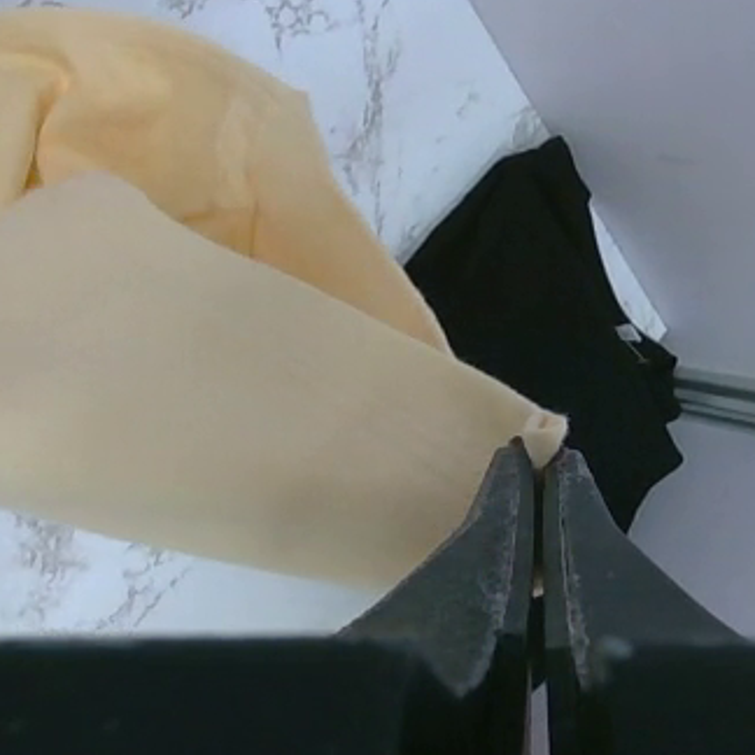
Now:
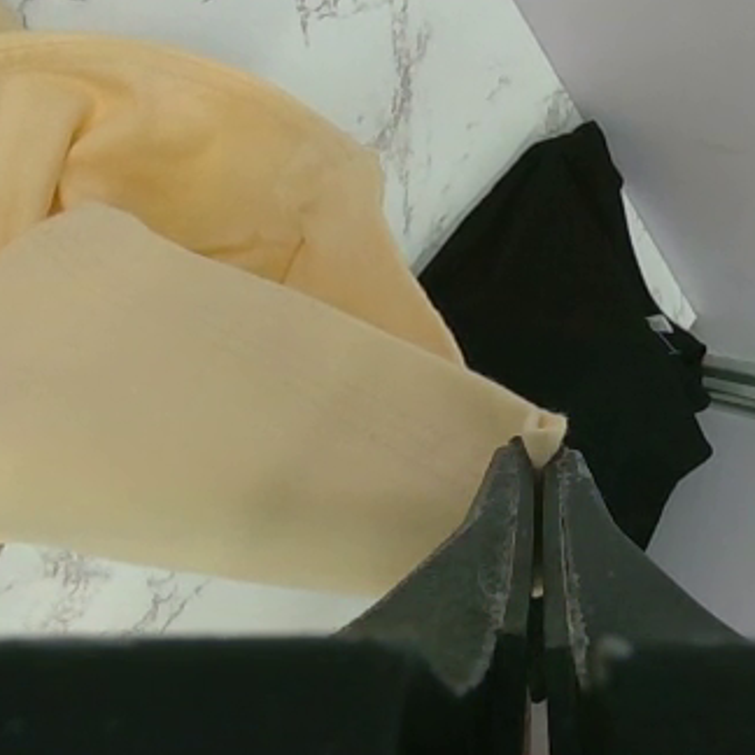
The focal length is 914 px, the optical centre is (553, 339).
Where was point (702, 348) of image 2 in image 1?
[673, 359]
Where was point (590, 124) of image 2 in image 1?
[557, 139]
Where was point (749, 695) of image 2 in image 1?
on the gripper
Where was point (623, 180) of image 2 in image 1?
[590, 194]
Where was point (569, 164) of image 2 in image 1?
[536, 177]
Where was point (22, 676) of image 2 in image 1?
on the gripper
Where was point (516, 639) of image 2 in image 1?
on the gripper
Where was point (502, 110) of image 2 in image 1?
[471, 125]
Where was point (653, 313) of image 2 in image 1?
[622, 323]
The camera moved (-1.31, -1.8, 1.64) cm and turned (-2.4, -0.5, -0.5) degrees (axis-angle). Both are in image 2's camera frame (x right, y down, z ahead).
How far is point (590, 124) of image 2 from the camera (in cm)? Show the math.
Same point in image 1: (557, 139)
Lens distortion: small
Without the rotation = (557, 139) rotated by (2.4, 0.5, 0.5) degrees = (567, 99)
Parallax in y = 99 - 124 = -25 px
Pixels from centre = 99 - 339 = -240 px
Depth = (focal length · move down - pixels from centre · move ahead) / parallax = (914 · (-1.8) - (-240) · 1.64) / (-25) = (-1645.2 - (-393.6)) / (-25) = -1251.6 / (-25) = 50.1 cm
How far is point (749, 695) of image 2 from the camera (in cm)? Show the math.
Same point in image 1: it moves with the camera, so can't triangulate
Depth ≈ 3.2 cm
